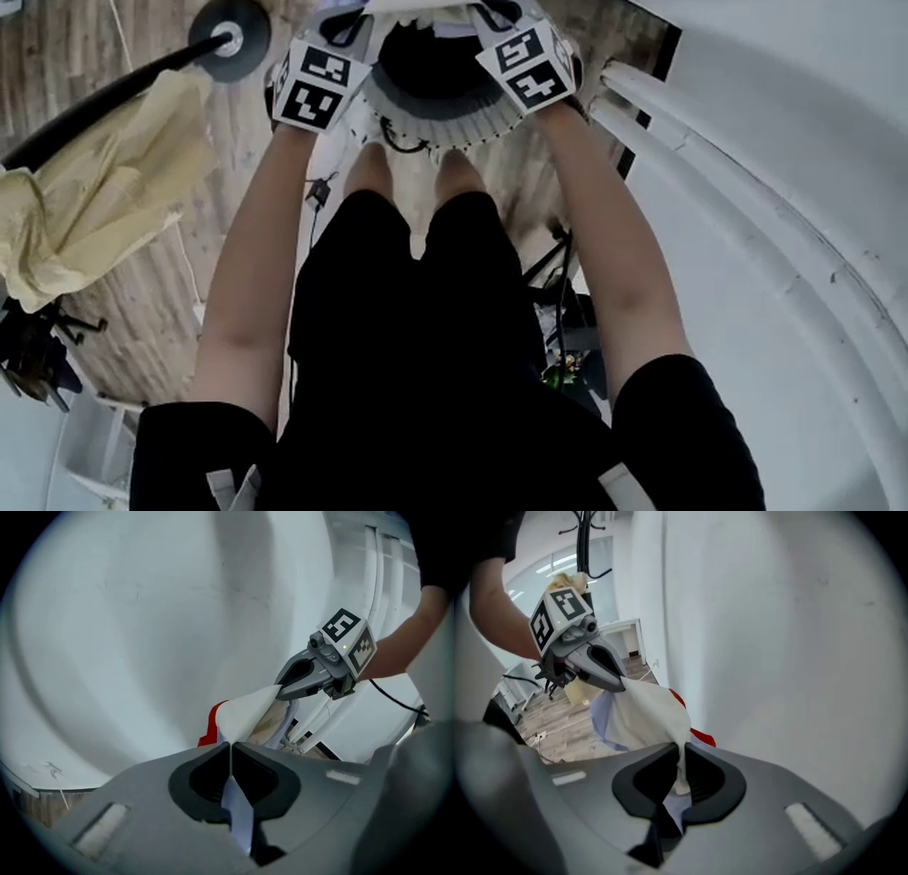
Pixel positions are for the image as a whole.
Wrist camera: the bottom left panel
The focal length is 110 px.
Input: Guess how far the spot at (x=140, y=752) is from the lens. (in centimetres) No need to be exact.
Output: 33 cm
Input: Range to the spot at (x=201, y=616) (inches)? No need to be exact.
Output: 9 in
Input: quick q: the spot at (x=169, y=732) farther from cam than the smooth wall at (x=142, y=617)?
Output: yes
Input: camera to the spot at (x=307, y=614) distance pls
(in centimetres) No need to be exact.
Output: 47 cm
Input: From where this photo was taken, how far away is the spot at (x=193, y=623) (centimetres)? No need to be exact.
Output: 22 cm
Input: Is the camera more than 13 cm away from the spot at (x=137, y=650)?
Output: yes
